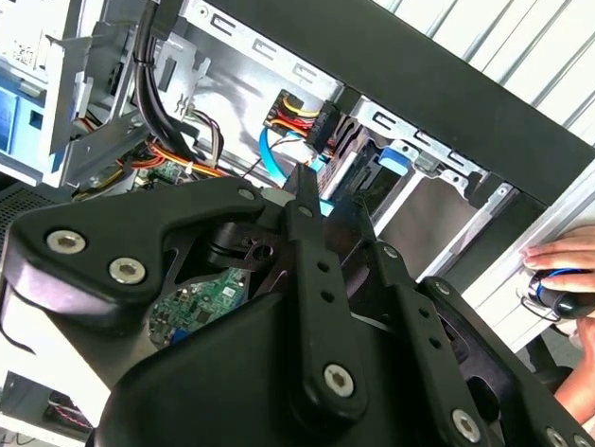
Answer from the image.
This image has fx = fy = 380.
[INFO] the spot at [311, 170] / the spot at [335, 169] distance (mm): 94
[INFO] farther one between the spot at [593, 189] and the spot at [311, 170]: spot at [593, 189]
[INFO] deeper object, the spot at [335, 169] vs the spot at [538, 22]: spot at [538, 22]
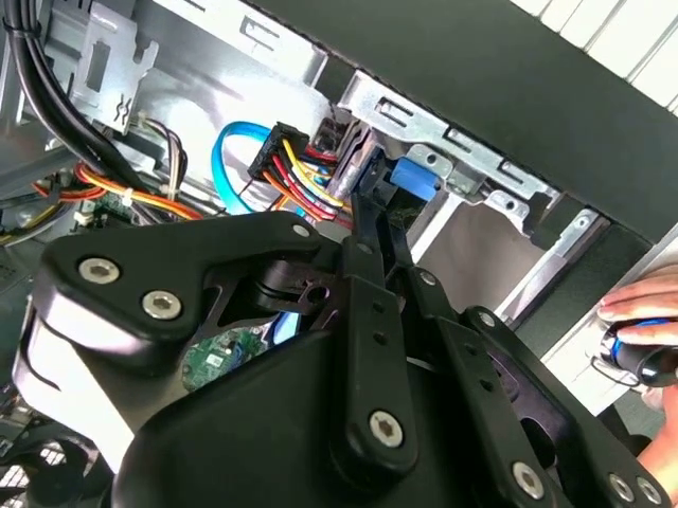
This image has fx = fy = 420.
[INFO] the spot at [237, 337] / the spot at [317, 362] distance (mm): 304
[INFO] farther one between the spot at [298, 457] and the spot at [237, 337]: spot at [237, 337]
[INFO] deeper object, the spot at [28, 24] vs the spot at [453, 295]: spot at [453, 295]
